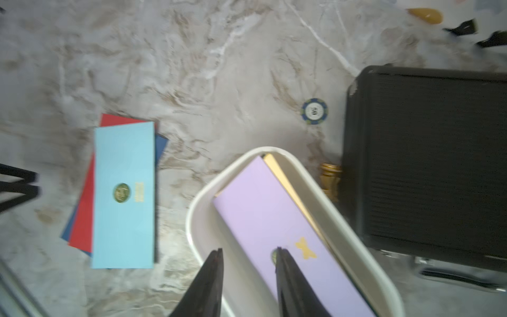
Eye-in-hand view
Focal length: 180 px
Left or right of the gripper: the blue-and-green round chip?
right
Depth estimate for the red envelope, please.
30.2 cm
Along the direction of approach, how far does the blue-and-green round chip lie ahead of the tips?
22.2 cm
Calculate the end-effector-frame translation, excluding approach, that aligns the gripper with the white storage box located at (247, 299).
left by 0.4 cm; down by 16.8 cm
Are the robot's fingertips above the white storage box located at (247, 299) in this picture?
yes
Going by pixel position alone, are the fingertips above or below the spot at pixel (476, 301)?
above
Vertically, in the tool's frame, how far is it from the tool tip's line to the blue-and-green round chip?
up by 2.6 cm
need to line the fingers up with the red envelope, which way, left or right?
left
